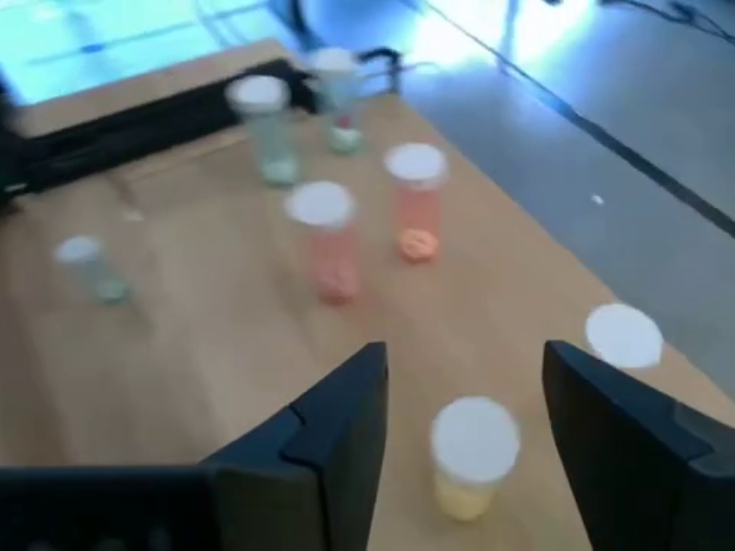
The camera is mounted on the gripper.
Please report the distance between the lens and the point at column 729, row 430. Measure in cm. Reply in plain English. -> Around 6.1cm.
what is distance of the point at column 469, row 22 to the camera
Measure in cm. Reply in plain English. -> Looks like 261.6cm.
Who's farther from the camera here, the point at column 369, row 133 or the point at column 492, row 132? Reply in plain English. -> The point at column 492, row 132 lies farther out.
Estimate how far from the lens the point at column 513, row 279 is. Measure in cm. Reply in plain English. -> 26.1cm or so.
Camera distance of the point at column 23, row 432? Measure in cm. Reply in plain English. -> Depth: 39.4cm.
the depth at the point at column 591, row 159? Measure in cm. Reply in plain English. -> Maybe 185.1cm.
